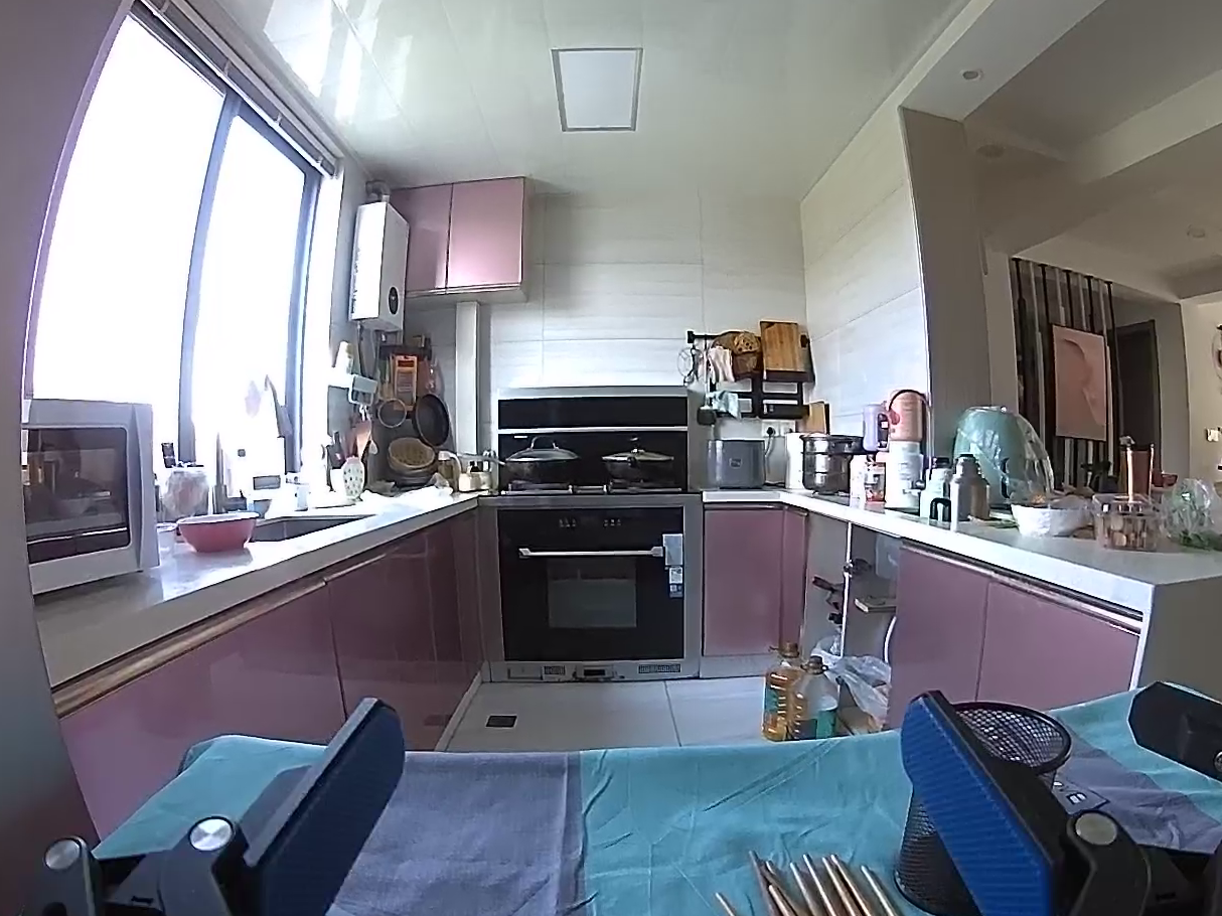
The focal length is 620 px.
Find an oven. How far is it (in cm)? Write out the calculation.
Location: (593, 577)
Endpoints: (490, 586), (701, 586)
Size in pixels = 701 − 490 = 211 px
True size ≈ 84.8 cm
Depth = focal length × true size ÷ size in pixels = 620 × 84.8 ÷ 211 = 249.2 cm
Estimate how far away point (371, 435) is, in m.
2.370
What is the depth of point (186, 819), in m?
0.285
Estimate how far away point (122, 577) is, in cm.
64.4
